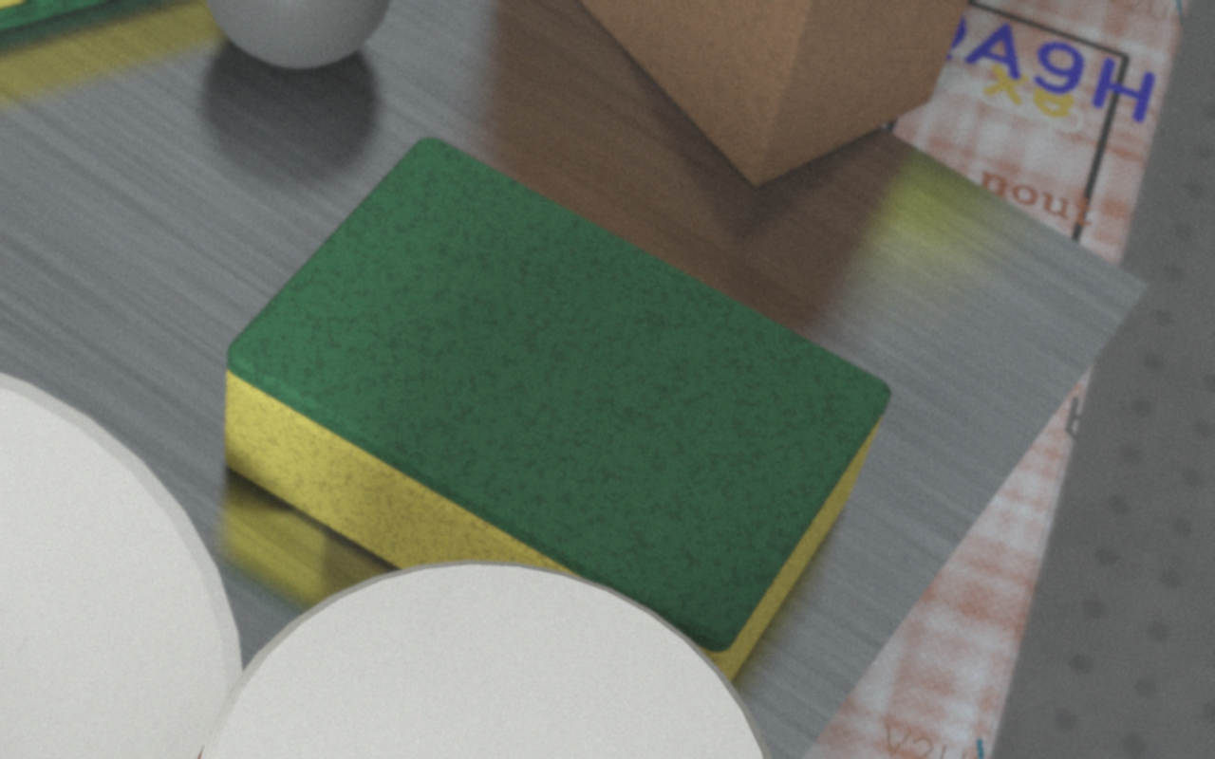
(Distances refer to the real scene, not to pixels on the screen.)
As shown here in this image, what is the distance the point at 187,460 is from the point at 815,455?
0.408 feet

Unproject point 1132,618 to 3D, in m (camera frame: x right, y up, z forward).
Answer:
(0.329, -0.149, 1.463)

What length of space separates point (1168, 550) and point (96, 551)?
1.167 metres

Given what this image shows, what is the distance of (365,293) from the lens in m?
0.447

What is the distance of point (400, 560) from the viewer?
1.479 ft

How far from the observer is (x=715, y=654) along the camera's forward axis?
419 millimetres

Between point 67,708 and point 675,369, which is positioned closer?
point 67,708

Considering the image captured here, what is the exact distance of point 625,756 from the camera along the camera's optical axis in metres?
0.311

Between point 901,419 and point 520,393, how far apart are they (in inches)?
3.84

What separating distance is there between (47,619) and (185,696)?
0.037m

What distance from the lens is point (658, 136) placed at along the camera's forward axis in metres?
0.534

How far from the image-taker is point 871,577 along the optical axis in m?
0.470

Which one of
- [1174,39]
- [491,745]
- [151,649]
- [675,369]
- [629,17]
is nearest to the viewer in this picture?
[491,745]

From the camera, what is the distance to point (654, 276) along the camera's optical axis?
46.0 centimetres

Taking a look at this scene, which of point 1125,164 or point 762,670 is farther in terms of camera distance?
point 1125,164

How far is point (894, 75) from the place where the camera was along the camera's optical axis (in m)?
0.531

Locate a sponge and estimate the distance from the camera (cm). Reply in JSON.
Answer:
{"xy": [546, 404], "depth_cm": 43.7}

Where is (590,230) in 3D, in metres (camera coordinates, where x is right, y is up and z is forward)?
(-0.003, 0.030, 0.465)
